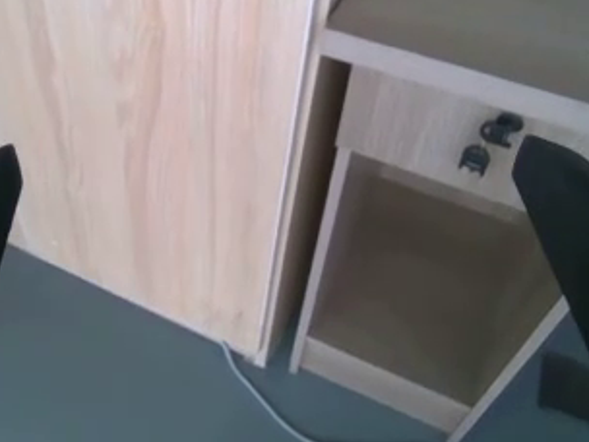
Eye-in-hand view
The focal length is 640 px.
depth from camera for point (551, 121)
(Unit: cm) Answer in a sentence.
Point (551, 121) is at a depth of 53.7 cm.

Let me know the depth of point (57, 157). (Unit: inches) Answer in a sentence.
The camera is separated from point (57, 157) by 31.3 in.

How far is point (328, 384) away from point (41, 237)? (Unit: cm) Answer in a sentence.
From point (328, 384) to point (41, 237) it is 51.4 cm.

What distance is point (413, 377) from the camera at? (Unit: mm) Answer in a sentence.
Point (413, 377) lies at roughly 958 mm from the camera.

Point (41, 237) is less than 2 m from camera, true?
Yes.

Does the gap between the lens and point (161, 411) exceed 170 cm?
No.

